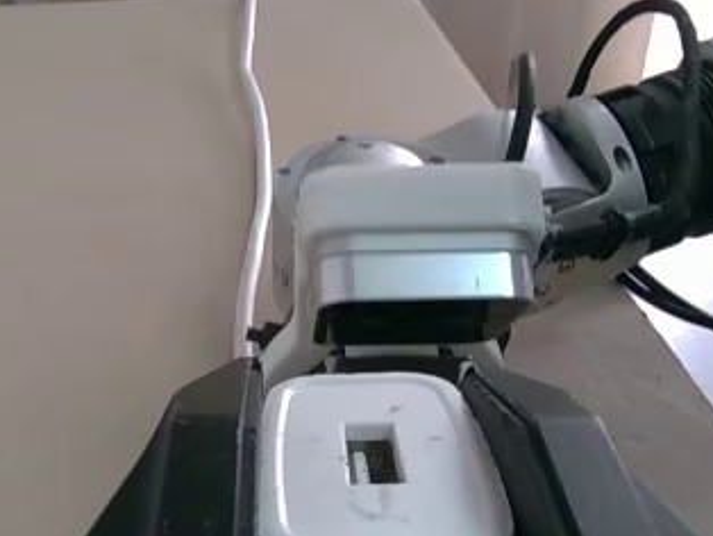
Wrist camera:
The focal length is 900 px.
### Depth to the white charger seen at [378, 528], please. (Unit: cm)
approximately 7.3 cm

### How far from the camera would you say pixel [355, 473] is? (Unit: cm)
approximately 8.3 cm

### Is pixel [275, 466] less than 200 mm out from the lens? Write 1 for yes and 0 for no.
1

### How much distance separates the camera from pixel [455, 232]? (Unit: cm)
approximately 16.2 cm

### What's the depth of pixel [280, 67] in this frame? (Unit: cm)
approximately 54.8 cm

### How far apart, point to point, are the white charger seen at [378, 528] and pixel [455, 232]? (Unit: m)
approximately 0.095 m

